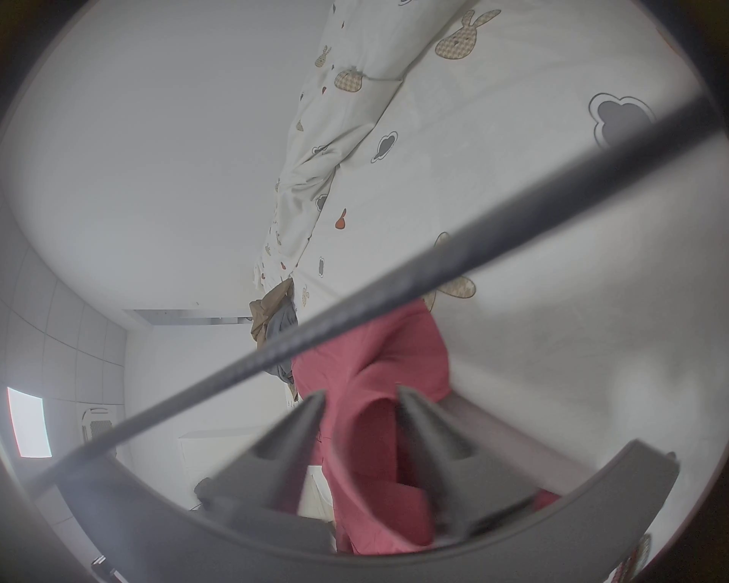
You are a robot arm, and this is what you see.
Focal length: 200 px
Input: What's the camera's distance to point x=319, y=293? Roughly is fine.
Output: 43 cm
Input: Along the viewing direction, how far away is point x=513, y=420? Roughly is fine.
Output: 9 cm
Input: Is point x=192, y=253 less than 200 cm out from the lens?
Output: yes
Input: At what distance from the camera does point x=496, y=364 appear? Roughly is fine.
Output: 11 cm
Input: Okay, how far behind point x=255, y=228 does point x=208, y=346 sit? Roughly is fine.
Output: 150 cm
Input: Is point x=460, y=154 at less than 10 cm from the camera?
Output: no
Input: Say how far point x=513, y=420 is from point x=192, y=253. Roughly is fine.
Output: 170 cm
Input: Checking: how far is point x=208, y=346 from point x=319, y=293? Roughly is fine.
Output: 334 cm
